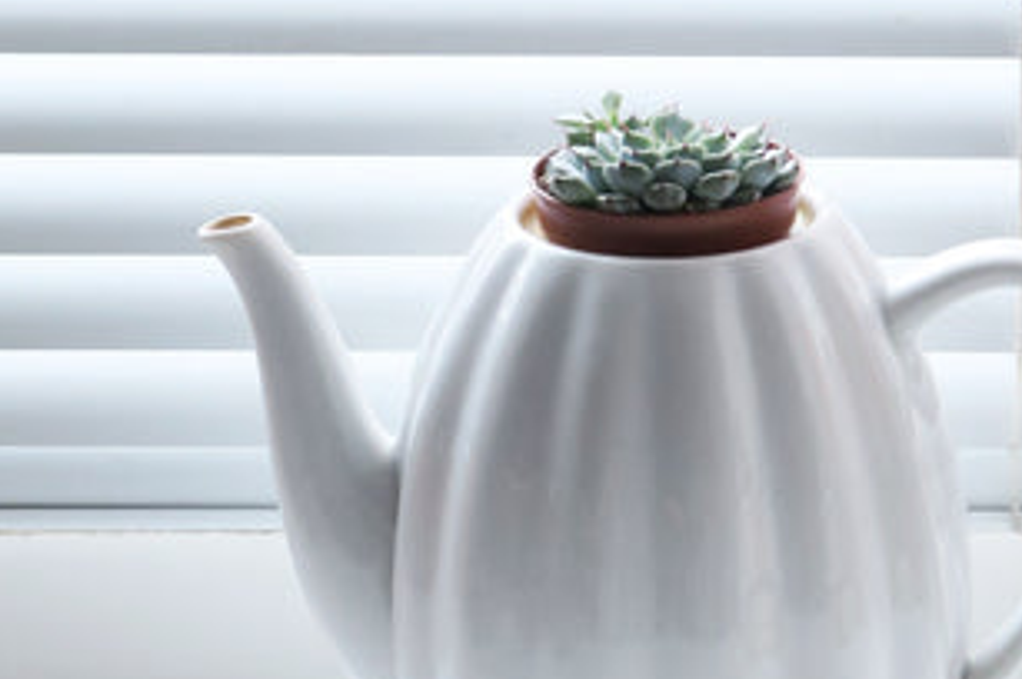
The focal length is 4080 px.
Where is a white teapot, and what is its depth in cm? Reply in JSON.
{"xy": [664, 574], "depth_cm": 94.4}
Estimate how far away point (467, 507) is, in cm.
95.6
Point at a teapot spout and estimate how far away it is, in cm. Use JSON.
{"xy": [321, 454], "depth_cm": 98.5}
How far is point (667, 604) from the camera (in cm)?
94.6
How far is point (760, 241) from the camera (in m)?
0.95
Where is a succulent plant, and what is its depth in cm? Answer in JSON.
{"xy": [664, 164], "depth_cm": 94.4}
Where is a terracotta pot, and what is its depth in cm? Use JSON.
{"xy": [664, 224], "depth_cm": 94.1}
